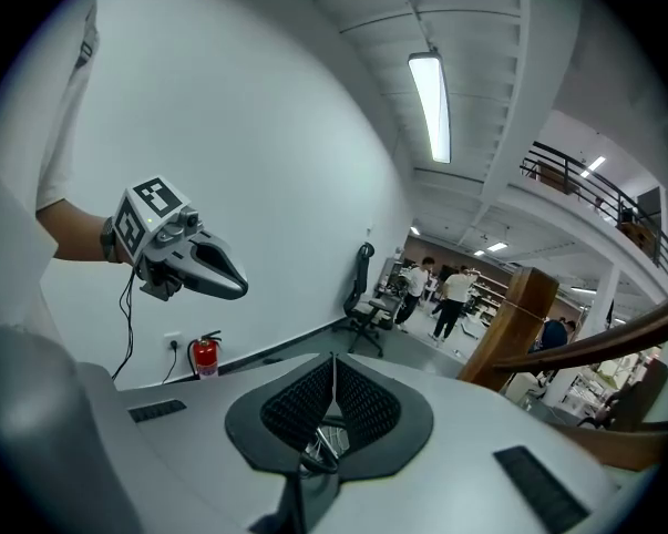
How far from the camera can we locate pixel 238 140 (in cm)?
58.1

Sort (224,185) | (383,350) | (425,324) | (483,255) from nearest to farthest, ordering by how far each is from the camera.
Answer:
(224,185) < (383,350) < (425,324) < (483,255)

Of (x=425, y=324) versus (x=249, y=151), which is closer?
(x=249, y=151)

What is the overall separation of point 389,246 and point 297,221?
1.993 meters

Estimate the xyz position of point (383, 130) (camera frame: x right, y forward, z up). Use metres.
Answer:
(0.490, 1.357, 1.358)

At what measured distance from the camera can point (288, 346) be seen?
4.784 ft

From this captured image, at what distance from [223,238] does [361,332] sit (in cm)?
173.0

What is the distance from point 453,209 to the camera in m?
3.233

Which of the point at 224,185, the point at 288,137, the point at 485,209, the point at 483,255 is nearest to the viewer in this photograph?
the point at 224,185

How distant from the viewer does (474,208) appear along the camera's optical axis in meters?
2.718

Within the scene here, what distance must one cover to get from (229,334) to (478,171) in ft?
10.485

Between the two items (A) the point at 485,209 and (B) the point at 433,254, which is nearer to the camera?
(A) the point at 485,209

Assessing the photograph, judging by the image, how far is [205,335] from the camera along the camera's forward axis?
77.5cm

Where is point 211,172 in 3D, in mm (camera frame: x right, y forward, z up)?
(-516, 557, 400)

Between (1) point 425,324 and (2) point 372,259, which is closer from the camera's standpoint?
(2) point 372,259

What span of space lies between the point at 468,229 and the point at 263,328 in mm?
4916

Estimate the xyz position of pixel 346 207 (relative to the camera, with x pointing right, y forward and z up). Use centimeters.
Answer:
(10.4, 138.4, 50.7)

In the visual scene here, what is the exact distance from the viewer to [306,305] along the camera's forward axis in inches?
57.63

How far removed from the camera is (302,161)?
0.886 meters

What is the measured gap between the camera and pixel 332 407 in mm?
1011

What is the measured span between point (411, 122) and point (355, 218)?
50.90 inches

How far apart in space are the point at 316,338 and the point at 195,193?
65.92 inches

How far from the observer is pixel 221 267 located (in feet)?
0.698
